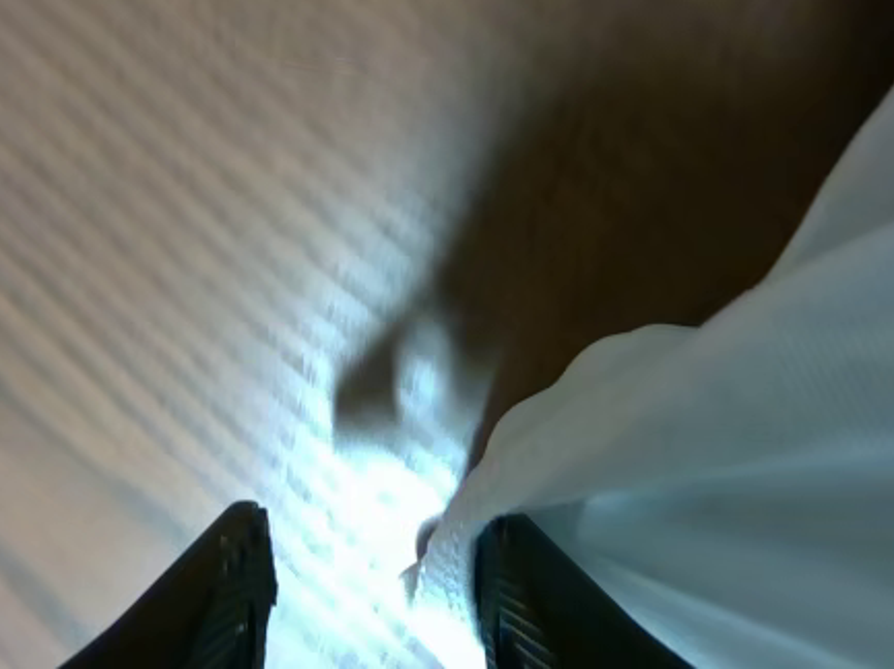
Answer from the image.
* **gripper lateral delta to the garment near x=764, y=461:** right by 0.054 metres
